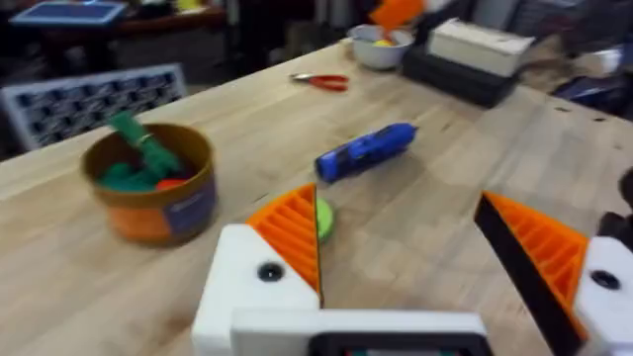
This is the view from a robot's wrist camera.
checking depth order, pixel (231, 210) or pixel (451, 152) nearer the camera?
Pixel (231, 210).
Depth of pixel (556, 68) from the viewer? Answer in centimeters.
140cm.
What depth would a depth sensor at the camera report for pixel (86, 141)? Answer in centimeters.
58cm.
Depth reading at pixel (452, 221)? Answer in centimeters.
50cm.
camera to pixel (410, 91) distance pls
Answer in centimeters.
82cm.
